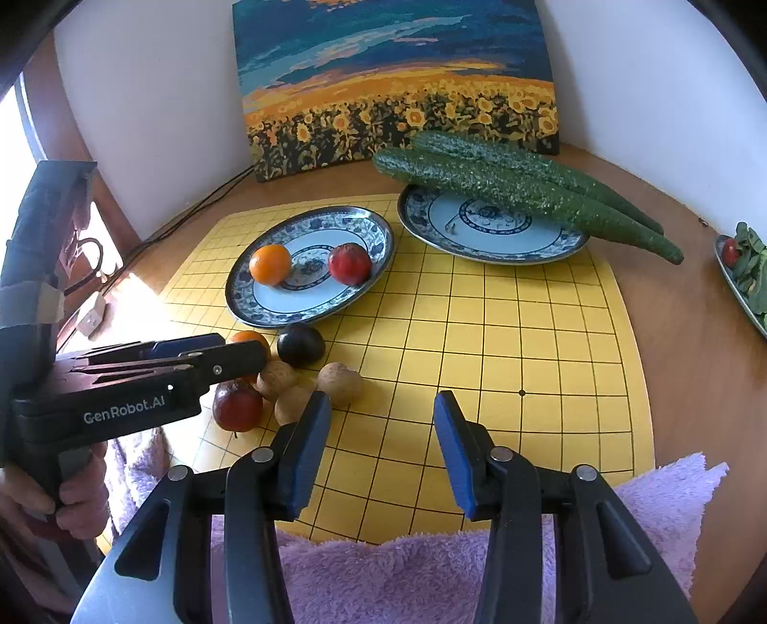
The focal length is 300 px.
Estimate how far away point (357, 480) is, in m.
0.133
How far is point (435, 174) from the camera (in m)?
0.229
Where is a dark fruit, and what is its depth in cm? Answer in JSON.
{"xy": [299, 343], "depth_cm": 16.6}
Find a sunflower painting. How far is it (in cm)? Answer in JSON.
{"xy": [339, 81], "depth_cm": 32.2}
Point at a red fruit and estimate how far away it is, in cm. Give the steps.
Pixel: (350, 263)
Endpoints: (328, 264), (371, 264)
Span in pixels = 371 - 328 = 43 px
True span ~ 3.0 cm
Distance = focal length * true span / span in pixels = 300 * 3.0 / 43 = 20.9 cm
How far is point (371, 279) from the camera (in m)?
0.196
